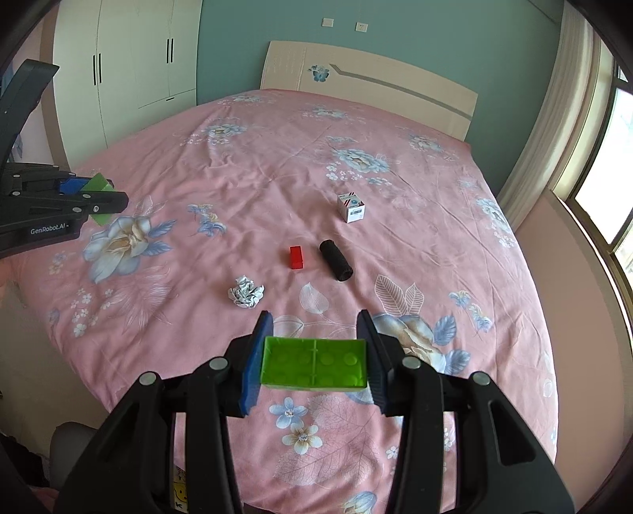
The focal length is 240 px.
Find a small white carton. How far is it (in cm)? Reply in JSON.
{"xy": [351, 206], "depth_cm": 53.5}
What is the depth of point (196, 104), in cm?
209.6
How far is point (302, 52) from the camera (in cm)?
146.9
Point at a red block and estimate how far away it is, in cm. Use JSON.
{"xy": [296, 257], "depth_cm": 45.0}
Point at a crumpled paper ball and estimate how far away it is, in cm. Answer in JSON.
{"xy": [245, 291], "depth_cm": 36.3}
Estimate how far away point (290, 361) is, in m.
0.093
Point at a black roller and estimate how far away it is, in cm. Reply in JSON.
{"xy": [335, 261], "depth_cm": 45.3}
